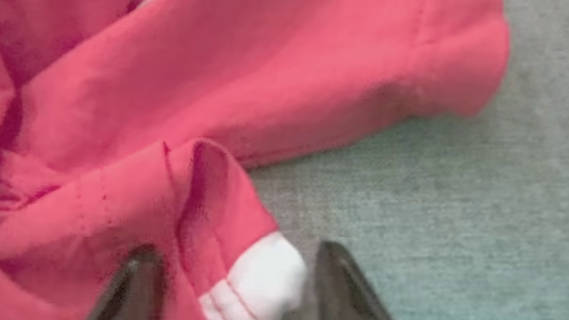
Work out how far the point at (x=3, y=47) is from the camera's viewpoint.
0.134 m
Figure out whether the point at (x=251, y=102) or the point at (x=477, y=300) is nearer the camera.
the point at (x=477, y=300)
What depth does the camera see the point at (x=298, y=310) at?
0.104 m
the depth at the point at (x=0, y=284)?
0.099 m
Estimate the camera's range to the point at (x=527, y=194).
0.116 m
